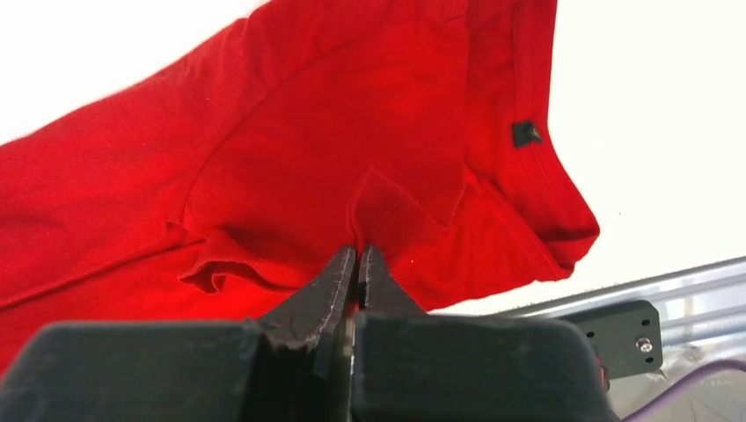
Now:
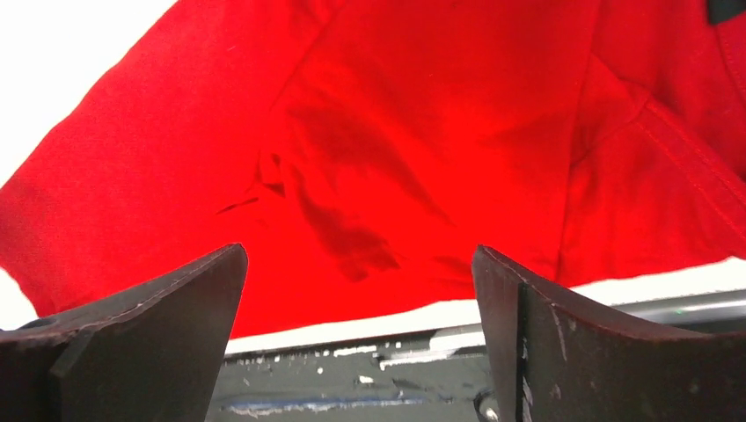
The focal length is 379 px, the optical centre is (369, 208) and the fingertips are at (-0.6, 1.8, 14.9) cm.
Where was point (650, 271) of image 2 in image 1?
[493, 292]
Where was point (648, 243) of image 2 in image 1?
[492, 273]
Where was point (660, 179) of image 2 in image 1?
[496, 234]
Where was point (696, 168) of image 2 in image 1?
[514, 227]
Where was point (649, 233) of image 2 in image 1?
[492, 267]
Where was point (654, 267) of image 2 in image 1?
[495, 289]
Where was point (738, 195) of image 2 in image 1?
[534, 243]
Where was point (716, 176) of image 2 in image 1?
[523, 232]
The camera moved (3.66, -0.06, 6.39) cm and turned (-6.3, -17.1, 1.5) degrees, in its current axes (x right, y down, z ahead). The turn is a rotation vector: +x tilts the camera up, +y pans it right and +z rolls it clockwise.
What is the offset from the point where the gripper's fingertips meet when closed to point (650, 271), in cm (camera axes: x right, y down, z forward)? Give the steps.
Same point in image 1: (493, 292)
Lens distortion: small
Corrected for the turn = (493, 292) rotated by (6.3, 17.1, -1.5) degrees = (634, 253)
Disparity in y = 253 - 271 = -18 px
Pixels from centre = 253 - 208 = 45 px
Depth = (focal length * move down - pixels from centre * move ahead) / disparity = (379 * (-0.06) - 45 * 6.39) / (-18) = (-22.74 - 287.55) / (-18) = -310.29 / (-18) = 17.2 cm
Right of the camera ~ 12.9 cm
Down from the camera ~ 2.9 cm
Offset = (right, down, depth) - fingertips = (12.9, 2.9, 17.2) - (-0.6, 1.8, 14.9) = (13.5, 1.1, 2.3) cm
Between the fingers? no
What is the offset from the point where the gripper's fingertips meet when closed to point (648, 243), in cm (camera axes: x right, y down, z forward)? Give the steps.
Same point in image 1: (492, 273)
Lens distortion: small, but the parallax is too slight for a reliable depth
Depth by eye ~ 17.5 cm
Right of the camera ~ 13.1 cm
Down from the camera ~ 1.6 cm
Offset = (right, down, depth) - fingertips = (13.1, 1.6, 17.5) - (-0.6, 1.8, 14.9) = (13.7, -0.2, 2.6) cm
Between the fingers? no
